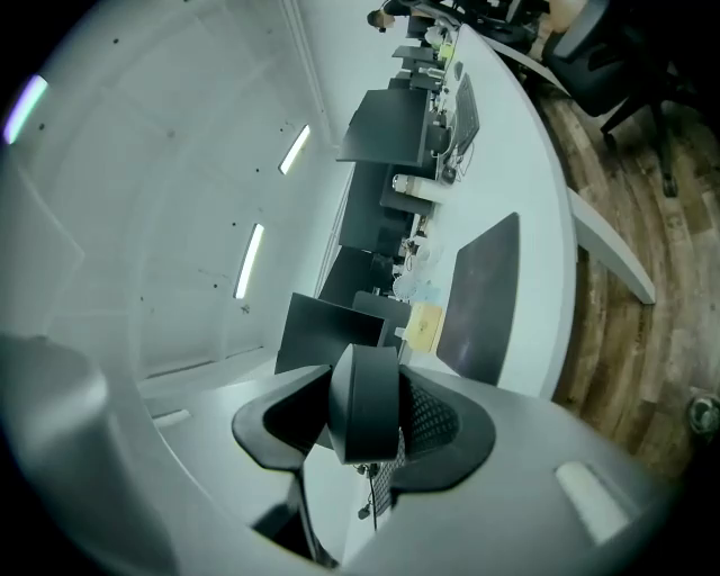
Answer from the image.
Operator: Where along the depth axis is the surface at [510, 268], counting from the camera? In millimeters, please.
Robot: Around 186 mm
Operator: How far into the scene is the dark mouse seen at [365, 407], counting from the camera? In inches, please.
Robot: Around 2.5 in
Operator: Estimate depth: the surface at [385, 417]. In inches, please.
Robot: Around 2.4 in
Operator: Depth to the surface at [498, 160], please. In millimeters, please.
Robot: Around 237 mm
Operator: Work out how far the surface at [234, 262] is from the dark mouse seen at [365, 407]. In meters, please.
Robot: Around 3.522 m
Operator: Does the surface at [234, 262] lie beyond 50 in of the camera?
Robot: Yes
